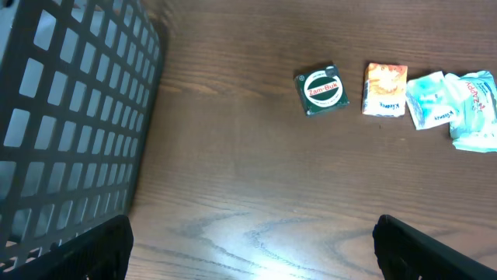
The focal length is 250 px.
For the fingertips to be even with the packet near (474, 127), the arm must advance 24.4 cm.
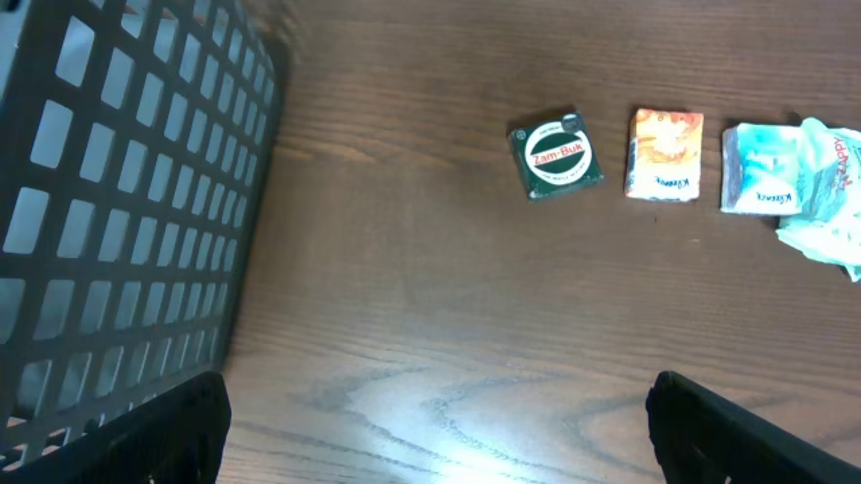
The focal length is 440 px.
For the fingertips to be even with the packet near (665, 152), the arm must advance 29.1 cm.
